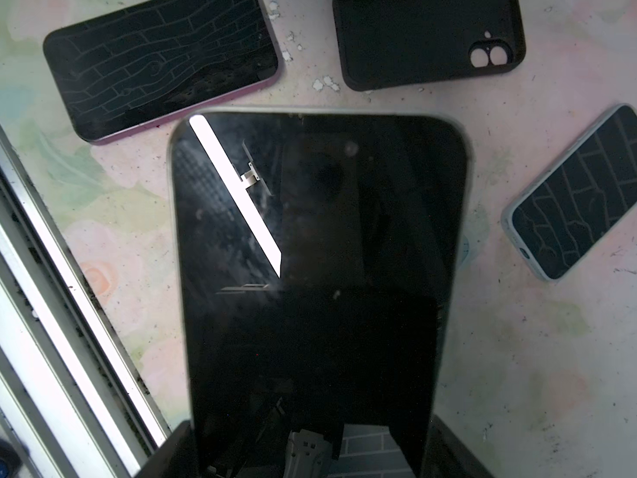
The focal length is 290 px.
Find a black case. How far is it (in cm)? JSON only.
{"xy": [408, 39], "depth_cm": 22.8}
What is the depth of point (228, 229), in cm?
6.8
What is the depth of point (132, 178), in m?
0.208
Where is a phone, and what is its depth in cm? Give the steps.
Pixel: (590, 189)
Edge pixels: (556, 162), (615, 223)
Apparent span = √((615 − 556)² + (223 − 162)²) = 85 px
Real span ≈ 7.6 cm
Distance from the camera = focal length × real span ÷ apparent span = 290 × 7.6 ÷ 85 = 25.9 cm
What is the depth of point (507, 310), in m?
0.255
